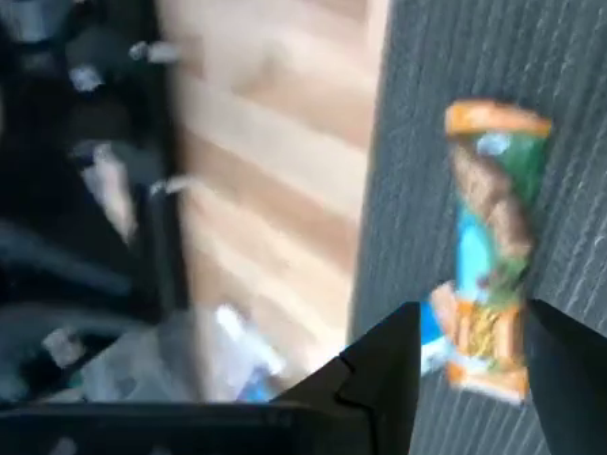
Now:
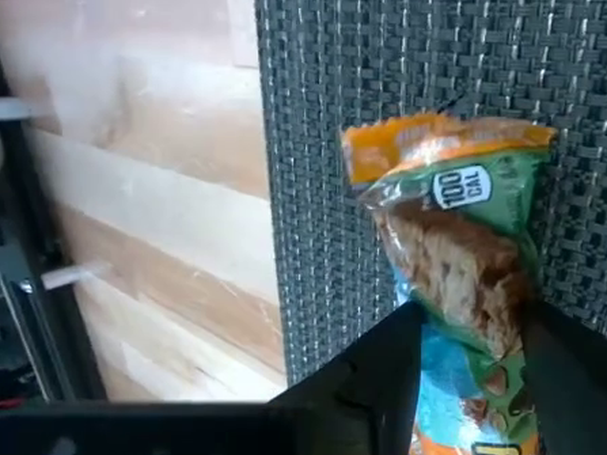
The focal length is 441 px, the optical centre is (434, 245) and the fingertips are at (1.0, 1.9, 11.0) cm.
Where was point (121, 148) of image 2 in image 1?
[256, 98]
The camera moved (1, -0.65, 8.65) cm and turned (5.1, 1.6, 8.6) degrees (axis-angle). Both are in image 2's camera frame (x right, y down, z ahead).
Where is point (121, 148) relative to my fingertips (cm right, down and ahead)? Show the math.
In image 1: (256, 98)
Lens distortion: small
Corrected for the turn = (256, 98) rotated by (-5.1, -1.6, -8.6) degrees = (229, 167)
Parallax in x = 229 - 121 = 108 px
Pixels from centre = 229 - 434 = -205 px
Depth = (focal length × move right - pixels from centre × move ahead) / parallax = (441 × 1 - (-205) × 8.65) / 108 = (441 - (-1773.25)) / 108 = 2214.25 / 108 = 20.5 cm
Right of the camera ≈ -14.8 cm
Down from the camera ≈ -4.6 cm
From the fingertips = (right, down, depth) - fingertips = (-14.8, -4.6, 20.5) - (1.0, 1.9, 11.0) = (-15.8, -6.5, 9.5) cm
Between the fingers? no
